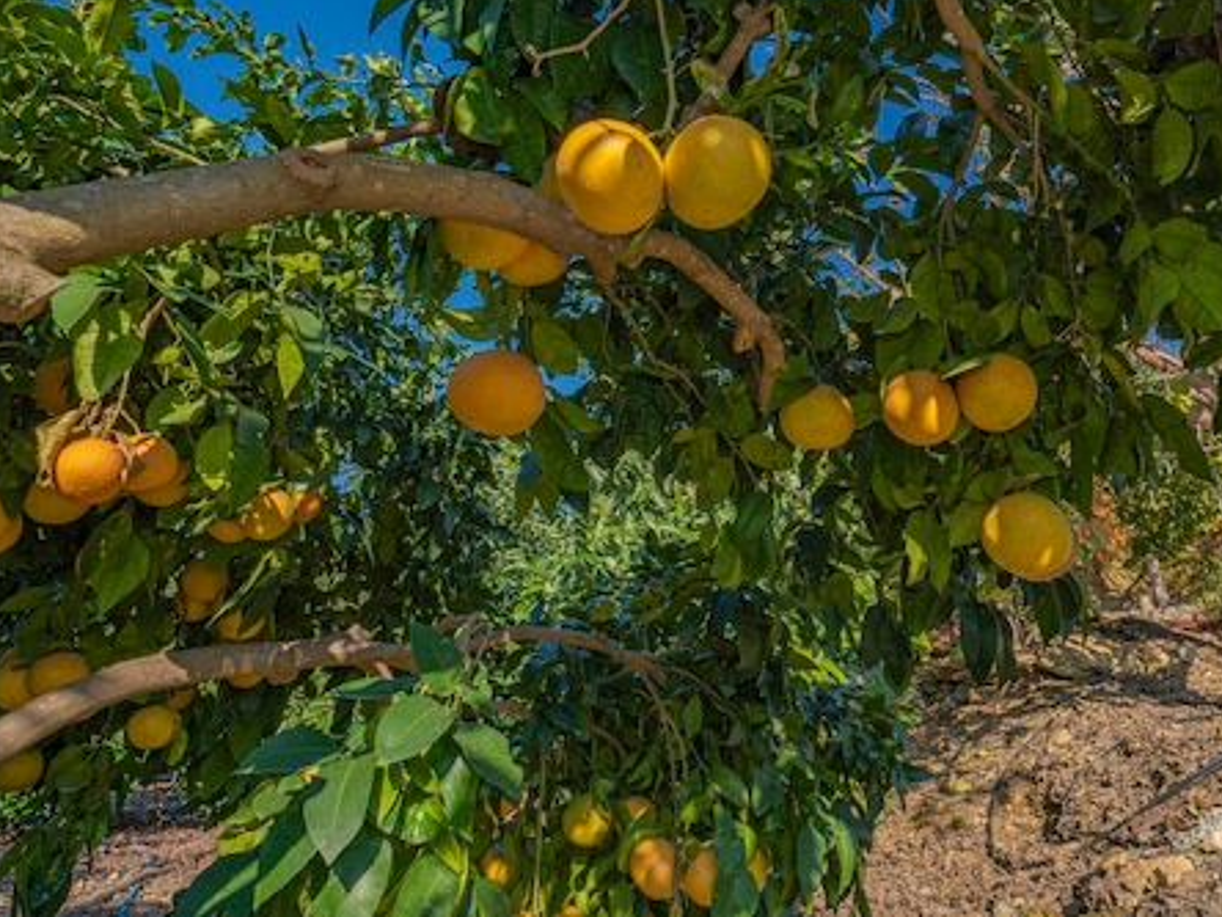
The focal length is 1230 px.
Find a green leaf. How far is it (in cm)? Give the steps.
Pixel: (339, 805)
Edge pixels: (320, 855), (359, 758)
Apparent span = √((359 − 320)² + (855 − 758)²) = 105 px
True span ≈ 8.2 cm
Distance = focal length × true span / apparent span = 1230 × 8.2 / 105 = 96.1 cm
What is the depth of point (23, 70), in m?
1.29
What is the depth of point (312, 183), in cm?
96.9
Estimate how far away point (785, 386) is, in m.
1.35
